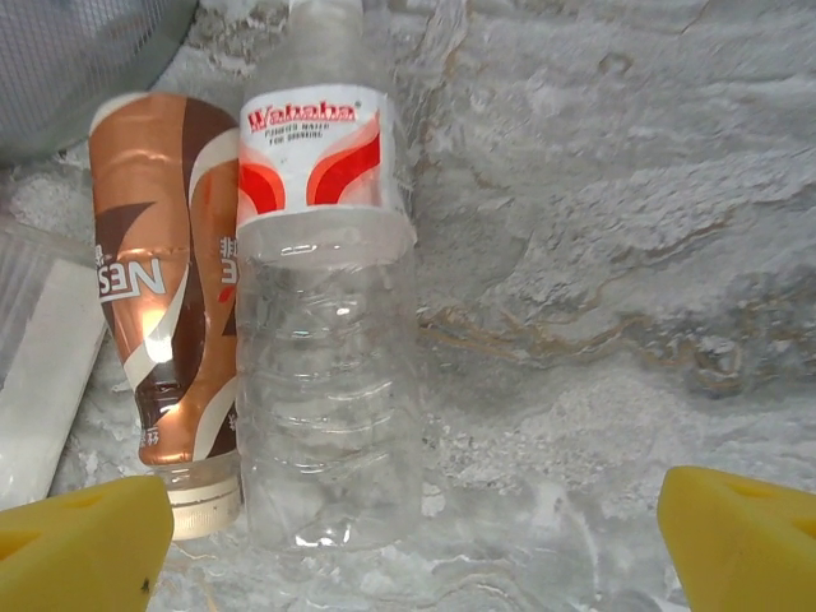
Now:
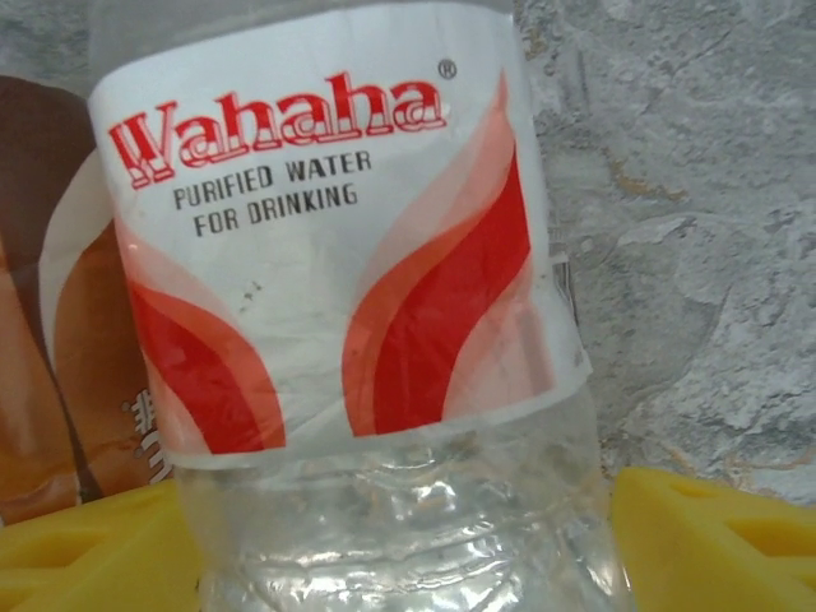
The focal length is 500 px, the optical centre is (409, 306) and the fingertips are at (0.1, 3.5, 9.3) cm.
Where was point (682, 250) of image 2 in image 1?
[509, 212]
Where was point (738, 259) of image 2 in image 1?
[537, 217]
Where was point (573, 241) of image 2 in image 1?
[455, 208]
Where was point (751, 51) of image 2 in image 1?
[539, 127]
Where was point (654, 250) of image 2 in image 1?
[495, 212]
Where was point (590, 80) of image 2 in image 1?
[466, 137]
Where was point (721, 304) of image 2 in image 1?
[528, 238]
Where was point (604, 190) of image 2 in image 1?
[472, 185]
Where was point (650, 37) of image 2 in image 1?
[494, 120]
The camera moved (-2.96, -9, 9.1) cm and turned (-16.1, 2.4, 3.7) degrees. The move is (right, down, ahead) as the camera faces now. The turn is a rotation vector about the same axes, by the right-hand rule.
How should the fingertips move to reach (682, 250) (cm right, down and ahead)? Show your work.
Same point in image 1: (509, 212)
Lens distortion: small
Corrected for the turn = (509, 212) rotated by (16.1, -2.4, -3.7) degrees = (485, 49)
Disparity in y = 49 − 250 = -201 px
Pixels from centre = 49 − 306 = -257 px
Depth = (focal length × move down − pixels from centre × move ahead) ÷ disparity = (500 × (-9) − (-257) × 9.1) ÷ (-201) = (-4500 − (-2338.7)) ÷ (-201) = -2161.3 ÷ (-201) = 10.8 cm
Right of the camera = (x − centre x) × depth ÷ focal length = (682 − 409) × 10.8 ÷ 500 = 5.9 cm
Down from the camera = (y − centre y) × depth ÷ focal length = (250 − 306) × 10.8 ÷ 500 = -1.2 cm
From the fingertips = (right, down, depth) − fingertips = (5.9, -1.2, 10.8) − (0.1, 3.5, 9.3) = (5.8, -4.7, 1.5) cm
Would the fingertips close on that exact spot? no
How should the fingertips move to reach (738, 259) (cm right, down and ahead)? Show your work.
Same point in image 1: (537, 217)
Lens distortion: small
Corrected for the turn = (537, 217) rotated by (16.1, -2.4, -3.7) degrees = (515, 53)
Disparity in x = 515 − 738 = -223 px
Pixels from centre = 515 − 409 = 106 px
Depth = (focal length × move right − pixels from centre × move ahead) ÷ disparity = (500 × (-2.96) − 106 × 9.1) ÷ (-223) = (-1480 − 964.6) ÷ (-223) = -2444.6 ÷ (-223) = 11.0 cm
Right of the camera = (x − centre x) × depth ÷ focal length = (738 − 409) × 11.0 ÷ 500 = 7.2 cm
Down from the camera = (y − centre y) × depth ÷ focal length = (259 − 306) × 11.0 ÷ 500 = -1.0 cm
From the fingertips = (right, down, depth) − fingertips = (7.2, -1.0, 11.0) − (0.1, 3.5, 9.3) = (7.1, -4.5, 1.7) cm
Would the fingertips close on that exact spot? no
